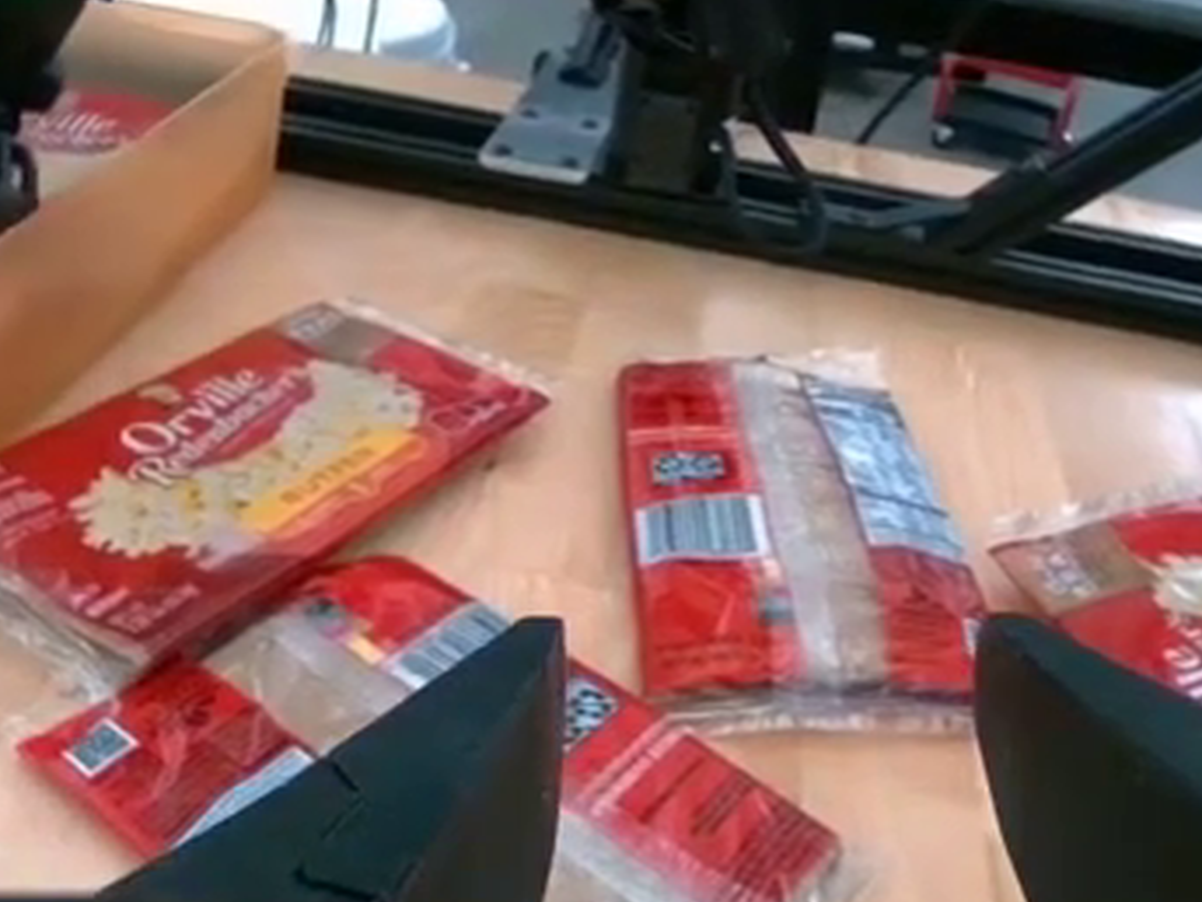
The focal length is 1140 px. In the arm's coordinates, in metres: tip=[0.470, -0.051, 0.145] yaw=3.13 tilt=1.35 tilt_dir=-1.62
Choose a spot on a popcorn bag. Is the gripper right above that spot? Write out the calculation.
Popcorn bag: at (120, 536)
Going straight down, the gripper lands: below the image
Offset right in the image: about -0.137 m
Offset up in the image: about 0.159 m
Image right, in the arm's axes = (cos(yaw), sin(yaw)) = (cos(3.13), sin(3.13)) = (-1.000, 0.012)
Image up, in the arm's axes = (-sin(yaw), cos(yaw)) = (-0.012, -1.000)
Move = offset right * image right + offset up * image up = -0.137 * (-1.000, 0.012) + 0.159 * (-0.012, -1.000) = (0.135, -0.161) m
Goal = tip + move = (0.470, -0.051) + (0.135, -0.161) = (0.605, -0.212) m
Length of the move = sqrt(0.135^2 + (-0.161)^2) = 0.210 m
Lined up (within 0.02 m)? 0.210 >= 0.02, so no
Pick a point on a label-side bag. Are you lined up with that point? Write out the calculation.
Label-side bag: at (812, 606)
Going straight down, the gripper lands: below the image
Offset right in the image: about 0.050 m
Offset up in the image: about 0.165 m
Image right, in the arm's axes = (cos(yaw), sin(yaw)) = (cos(3.13), sin(3.13)) = (-1.000, 0.012)
Image up, in the arm's axes = (-sin(yaw), cos(yaw)) = (-0.012, -1.000)
Move = offset right * image right + offset up * image up = 0.050 * (-1.000, 0.012) + 0.165 * (-0.012, -1.000) = (-0.052, -0.164) m
Goal = tip + move = (0.470, -0.051) + (-0.052, -0.164) = (0.418, -0.215) m
Length of the move = sqrt((-0.052)^2 + (-0.164)^2) = 0.172 m
Lined up (within 0.02 m)? 0.172 >= 0.02, so no
